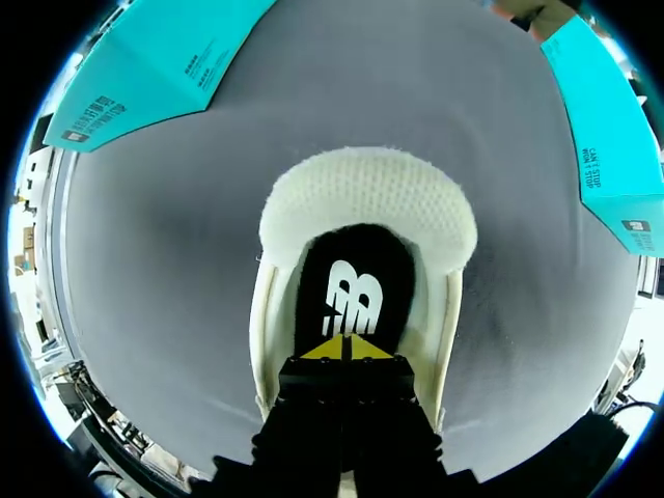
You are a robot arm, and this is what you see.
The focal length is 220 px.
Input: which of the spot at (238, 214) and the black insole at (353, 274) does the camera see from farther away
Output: It would be the spot at (238, 214).
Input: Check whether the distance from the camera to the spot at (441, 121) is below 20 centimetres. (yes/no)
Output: Yes.
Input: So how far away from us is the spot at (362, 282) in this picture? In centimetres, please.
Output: Roughly 11 centimetres.
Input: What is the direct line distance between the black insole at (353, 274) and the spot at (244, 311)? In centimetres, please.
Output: approx 10 centimetres
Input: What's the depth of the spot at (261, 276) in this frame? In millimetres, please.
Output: About 63 millimetres from the camera.
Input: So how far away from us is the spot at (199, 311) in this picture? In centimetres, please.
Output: 15 centimetres, roughly.
